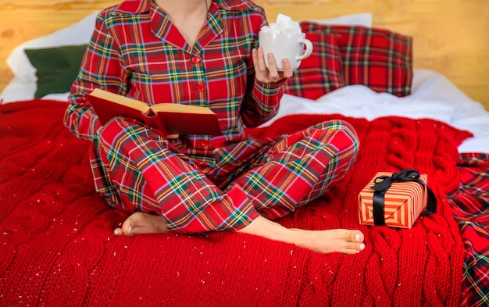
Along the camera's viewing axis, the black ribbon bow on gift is 2.02 meters out.
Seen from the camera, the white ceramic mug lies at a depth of 1.98 meters.
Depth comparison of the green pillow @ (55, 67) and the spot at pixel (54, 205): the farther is the green pillow @ (55, 67).
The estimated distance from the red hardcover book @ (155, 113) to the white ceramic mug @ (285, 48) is 0.30 meters.
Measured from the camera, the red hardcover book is 1.94 meters away.
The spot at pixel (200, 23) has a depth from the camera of 2.19 meters.
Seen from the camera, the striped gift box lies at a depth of 1.97 meters.
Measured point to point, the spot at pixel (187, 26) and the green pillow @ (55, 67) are 0.99 meters apart.
